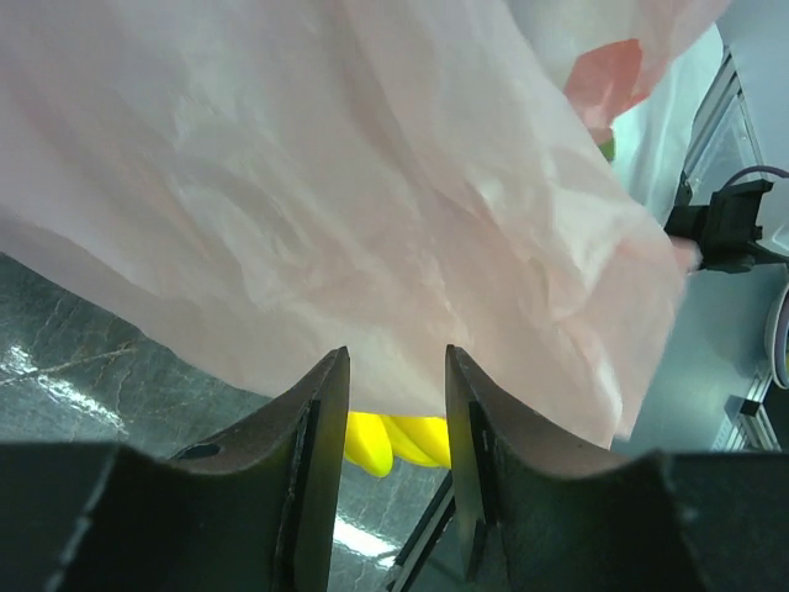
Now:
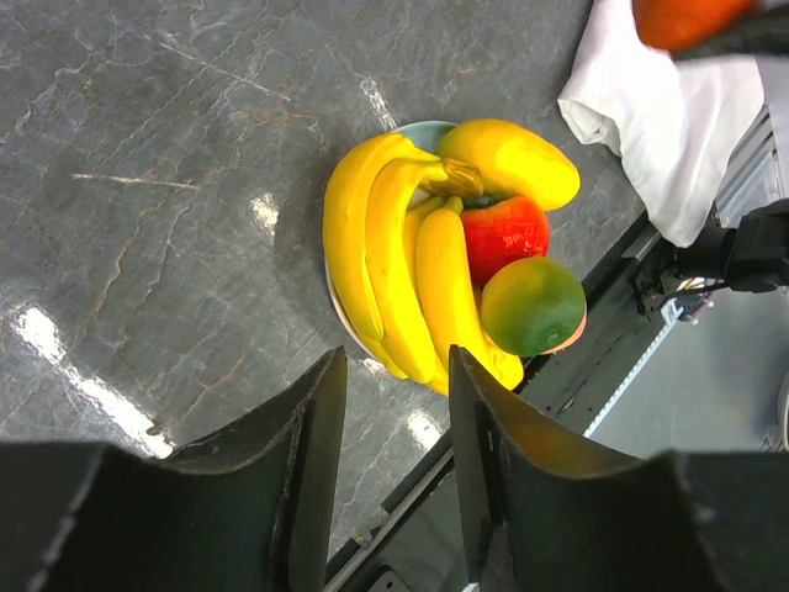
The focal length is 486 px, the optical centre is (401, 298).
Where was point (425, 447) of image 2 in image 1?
[425, 502]
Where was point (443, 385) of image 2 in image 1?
[429, 462]
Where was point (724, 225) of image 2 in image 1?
[695, 188]
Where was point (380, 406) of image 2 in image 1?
[371, 484]
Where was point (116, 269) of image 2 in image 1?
hidden
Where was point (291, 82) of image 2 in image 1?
hidden
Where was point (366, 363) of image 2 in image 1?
hidden
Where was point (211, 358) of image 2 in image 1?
hidden
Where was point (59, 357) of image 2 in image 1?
hidden
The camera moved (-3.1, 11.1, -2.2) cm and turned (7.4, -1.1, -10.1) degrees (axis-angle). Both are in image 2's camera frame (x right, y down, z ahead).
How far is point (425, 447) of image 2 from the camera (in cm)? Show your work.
Same point in image 1: (425, 502)
Lens distortion: small
With the camera's turn undone = (425, 502) rotated by (-7.4, 1.1, 10.1) degrees = (392, 582)
Parallax in y = 582 - 447 = 135 px
Pixels from centre = 582 - 298 = 284 px
Depth = (focal length * move down - pixels from centre * move ahead) / parallax = (486 * 11.1 - 284 * (-2.2)) / 135 = (5394.6 - (-624.8)) / 135 = 6019.4 / 135 = 44.6 cm
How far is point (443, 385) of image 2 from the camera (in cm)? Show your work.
Same point in image 1: (429, 462)
Lens distortion: small
With the camera's turn undone = (429, 462) rotated by (-7.4, 1.1, 10.1) degrees = (404, 539)
Parallax in y = 539 - 385 = 154 px
Pixels from centre = 539 - 298 = 241 px
Depth = (focal length * move down - pixels from centre * move ahead) / parallax = (486 * 11.1 - 241 * (-2.2)) / 154 = (5394.6 - (-530.2)) / 154 = 5924.8 / 154 = 38.5 cm
